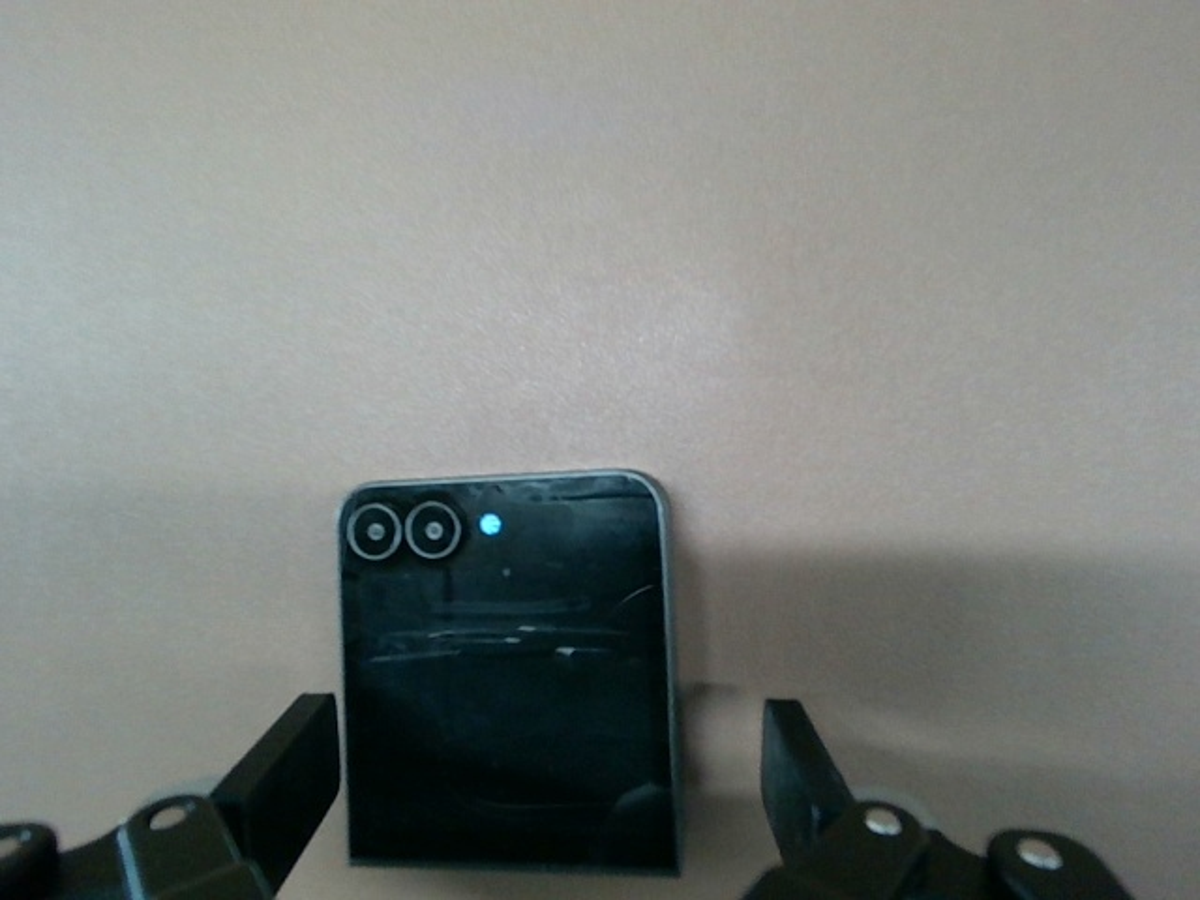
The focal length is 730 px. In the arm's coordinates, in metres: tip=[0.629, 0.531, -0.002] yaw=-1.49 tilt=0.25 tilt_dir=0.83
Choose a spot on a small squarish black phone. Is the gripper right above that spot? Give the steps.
Small squarish black phone: at (507, 674)
Spot straight below the gripper: (556, 717)
Error right in the picture ≈ -0.007 m
Error up in the picture ≈ 0.014 m
Picture right, in the arm's axes = (cos(yaw), sin(yaw)) = (cos(-1.49), sin(-1.49)) = (0.081, -0.997)
Picture up, in the arm's axes = (-sin(yaw), cos(yaw)) = (0.997, 0.081)
Move = error right × picture right + error up × picture up = -0.007 × (0.081, -0.997) + 0.014 × (0.997, 0.081) = (0.013, 0.008) m
New position = tip + move = (0.629, 0.531) + (0.013, 0.008) = (0.642, 0.539) m
Length of the move = √(0.013² + 0.008²) = 0.015 m
Lined up (within 0.02 m)? 0.015 < 0.02, so yes
